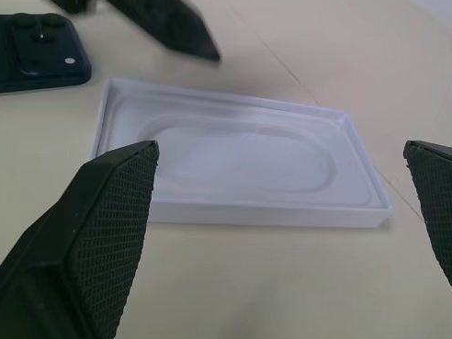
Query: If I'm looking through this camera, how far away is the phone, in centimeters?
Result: 24.1 cm
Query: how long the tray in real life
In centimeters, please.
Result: 18.0 cm
